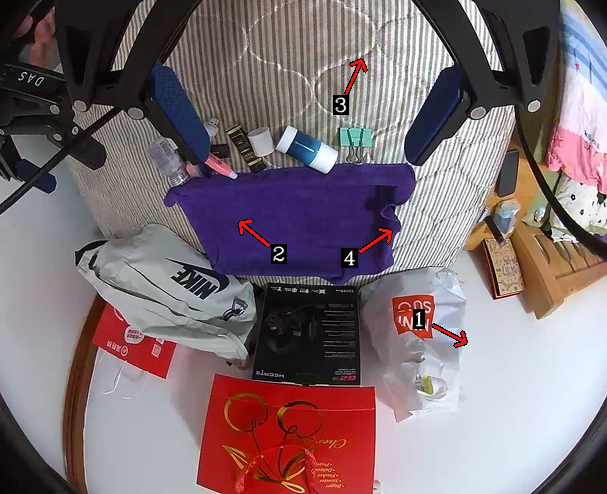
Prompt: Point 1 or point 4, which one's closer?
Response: point 4

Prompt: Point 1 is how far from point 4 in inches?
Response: 17.3

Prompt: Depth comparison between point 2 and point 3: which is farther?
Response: point 2

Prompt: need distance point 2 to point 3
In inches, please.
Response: 12.6

